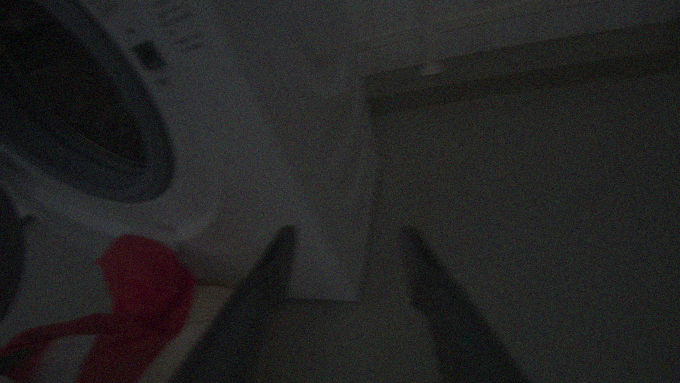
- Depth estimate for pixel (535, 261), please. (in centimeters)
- 43.8 centimetres
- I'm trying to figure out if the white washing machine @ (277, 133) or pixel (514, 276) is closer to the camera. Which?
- The white washing machine @ (277, 133)
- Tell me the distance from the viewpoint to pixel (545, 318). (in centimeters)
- 37.4 centimetres
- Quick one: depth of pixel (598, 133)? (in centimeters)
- 59.7 centimetres
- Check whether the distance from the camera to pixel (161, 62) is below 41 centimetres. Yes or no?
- Yes
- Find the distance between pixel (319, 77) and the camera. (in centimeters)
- 34.2 centimetres
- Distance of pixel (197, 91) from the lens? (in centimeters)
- 22.4 centimetres
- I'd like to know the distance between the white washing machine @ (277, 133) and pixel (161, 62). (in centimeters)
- 11.9 centimetres
